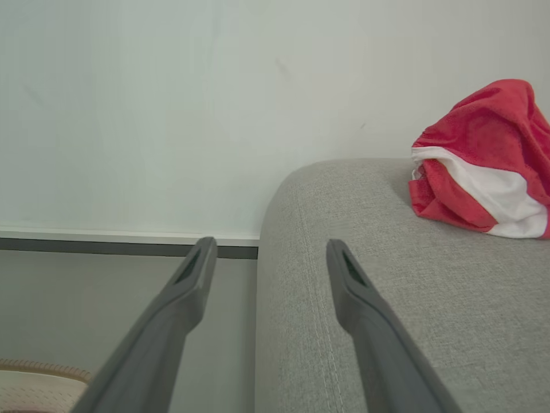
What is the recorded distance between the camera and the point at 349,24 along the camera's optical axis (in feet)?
1.35

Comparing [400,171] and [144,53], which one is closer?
[400,171]

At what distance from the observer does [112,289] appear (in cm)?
56.3

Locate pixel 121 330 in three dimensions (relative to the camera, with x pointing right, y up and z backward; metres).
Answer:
(-0.272, -0.219, -0.493)

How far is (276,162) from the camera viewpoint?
1.761 ft

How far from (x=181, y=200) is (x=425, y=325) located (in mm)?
501

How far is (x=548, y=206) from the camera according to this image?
21.9cm

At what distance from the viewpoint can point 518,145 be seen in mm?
211

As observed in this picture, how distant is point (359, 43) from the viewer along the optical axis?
1.401 ft

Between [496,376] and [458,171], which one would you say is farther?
[458,171]

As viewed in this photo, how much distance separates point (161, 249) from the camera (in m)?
0.64

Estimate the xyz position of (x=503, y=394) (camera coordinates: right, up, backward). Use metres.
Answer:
(0.119, -0.098, -0.141)

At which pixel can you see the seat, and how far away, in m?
(454,321), 0.176 m

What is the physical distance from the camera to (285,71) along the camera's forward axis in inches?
17.56

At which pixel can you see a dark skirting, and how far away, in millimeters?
(52, 246), 625 millimeters

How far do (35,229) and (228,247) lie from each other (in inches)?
16.67

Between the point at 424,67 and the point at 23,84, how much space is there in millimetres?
648

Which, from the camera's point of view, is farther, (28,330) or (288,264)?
(28,330)

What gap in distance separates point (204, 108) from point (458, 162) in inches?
15.19
